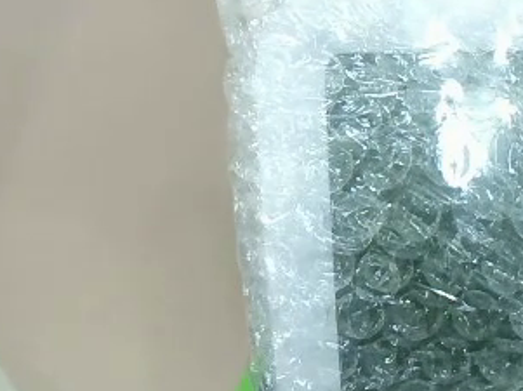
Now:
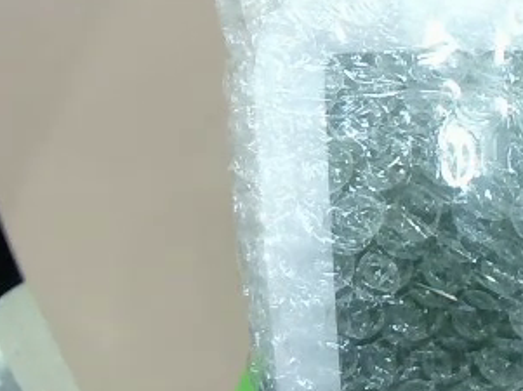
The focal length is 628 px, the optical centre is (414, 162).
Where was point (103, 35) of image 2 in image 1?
[34, 95]
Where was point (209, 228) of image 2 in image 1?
[163, 284]
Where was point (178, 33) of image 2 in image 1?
[107, 87]
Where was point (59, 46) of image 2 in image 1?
out of view
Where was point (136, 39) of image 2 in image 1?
[67, 96]
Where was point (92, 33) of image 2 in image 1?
[24, 94]
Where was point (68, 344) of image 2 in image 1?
out of view
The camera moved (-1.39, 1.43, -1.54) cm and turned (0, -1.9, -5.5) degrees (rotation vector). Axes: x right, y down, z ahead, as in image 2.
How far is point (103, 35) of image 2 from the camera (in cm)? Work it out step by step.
Same point in image 1: (34, 95)
Lens distortion: too large to triangulate
Depth by eye ≈ 28.2 cm
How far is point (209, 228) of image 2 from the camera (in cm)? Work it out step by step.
Same point in image 1: (163, 284)
Lens distortion: too large to triangulate
Depth by eye ≈ 30.0 cm
